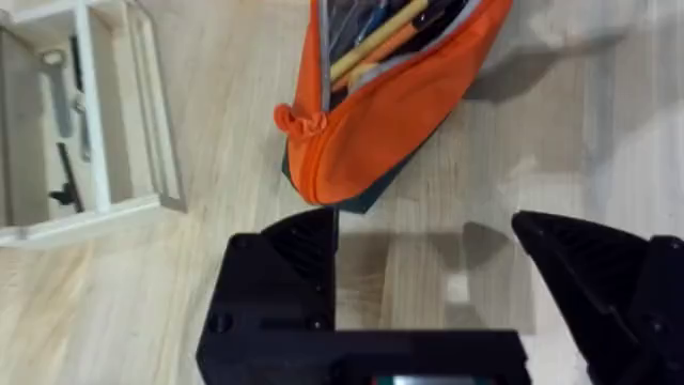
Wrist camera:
| pixel x=236, y=163 z distance from camera | 0.315 m |
| pixel x=120, y=134 minus pixel x=414, y=108 depth | 0.050 m |
| distance between pixel x=514, y=43 and pixel x=417, y=58 | 0.145 m |
